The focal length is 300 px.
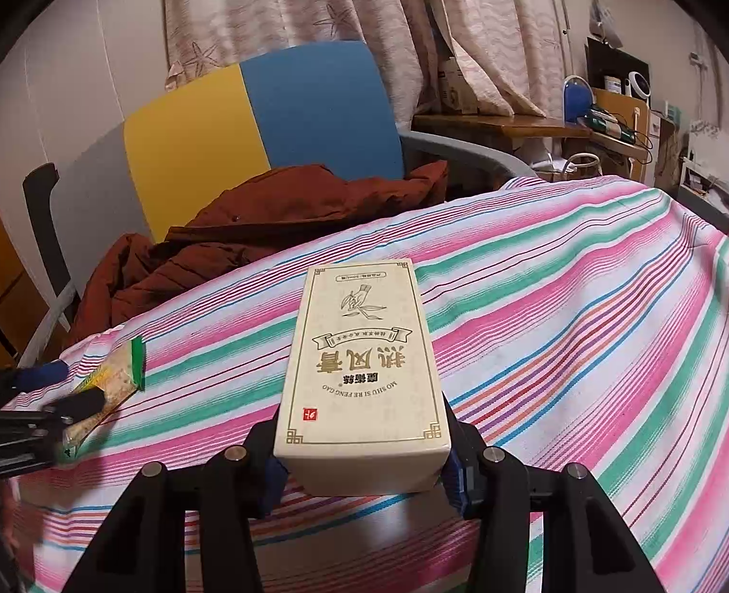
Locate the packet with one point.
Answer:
(109, 381)

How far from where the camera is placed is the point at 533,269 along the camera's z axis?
189mm

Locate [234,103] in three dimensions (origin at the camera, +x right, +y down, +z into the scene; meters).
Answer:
(-0.329, -0.502, 0.586)

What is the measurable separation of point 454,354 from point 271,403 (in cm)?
9.9

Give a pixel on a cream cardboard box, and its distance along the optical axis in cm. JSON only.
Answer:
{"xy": [364, 361], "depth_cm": 9.6}

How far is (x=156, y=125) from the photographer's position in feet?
1.77

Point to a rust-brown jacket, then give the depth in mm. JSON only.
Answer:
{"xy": [250, 233], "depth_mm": 341}

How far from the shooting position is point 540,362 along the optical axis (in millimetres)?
131

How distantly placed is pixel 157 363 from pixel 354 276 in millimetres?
169

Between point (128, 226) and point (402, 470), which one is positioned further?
point (128, 226)

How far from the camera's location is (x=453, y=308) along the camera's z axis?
6.80 inches

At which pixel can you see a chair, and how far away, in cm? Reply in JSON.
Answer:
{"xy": [250, 112], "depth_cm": 60.6}

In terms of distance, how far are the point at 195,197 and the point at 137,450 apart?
693 mm

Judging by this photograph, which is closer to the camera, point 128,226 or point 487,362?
point 487,362

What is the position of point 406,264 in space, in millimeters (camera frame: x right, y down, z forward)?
(19, -15, 136)

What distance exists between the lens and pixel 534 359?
13.3cm

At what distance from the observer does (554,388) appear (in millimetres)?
117

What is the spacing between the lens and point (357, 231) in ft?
0.89

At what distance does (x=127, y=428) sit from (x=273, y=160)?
69.4 cm

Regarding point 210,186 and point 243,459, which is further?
point 210,186

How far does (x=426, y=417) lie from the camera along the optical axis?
8.0 cm
